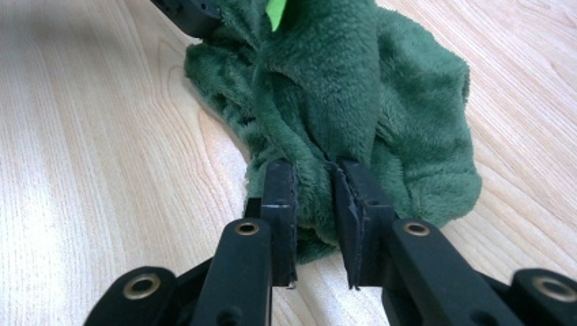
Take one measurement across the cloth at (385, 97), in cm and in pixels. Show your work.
Actual size ≈ 10.8 cm
Endpoints: (240, 137), (469, 75)
Size in pixels = √((469 − 240)² + (137 − 75)²) = 237 px
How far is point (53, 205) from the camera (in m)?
0.151
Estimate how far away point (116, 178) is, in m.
0.159
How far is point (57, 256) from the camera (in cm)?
13.9
